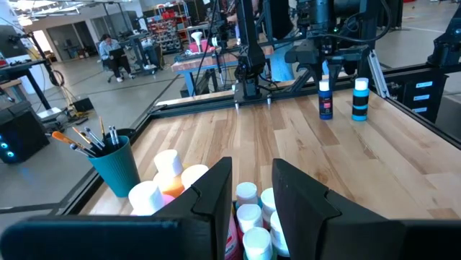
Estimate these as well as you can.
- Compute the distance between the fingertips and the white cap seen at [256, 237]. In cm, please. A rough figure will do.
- approx. 14 centimeters
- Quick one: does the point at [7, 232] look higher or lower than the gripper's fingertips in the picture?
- lower
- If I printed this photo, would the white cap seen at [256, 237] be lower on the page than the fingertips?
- yes
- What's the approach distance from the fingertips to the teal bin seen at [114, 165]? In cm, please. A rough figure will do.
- approx. 29 centimeters
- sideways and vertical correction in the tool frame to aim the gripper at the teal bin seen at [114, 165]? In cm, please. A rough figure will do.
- left 23 centimeters and down 15 centimeters
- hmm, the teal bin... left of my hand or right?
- left
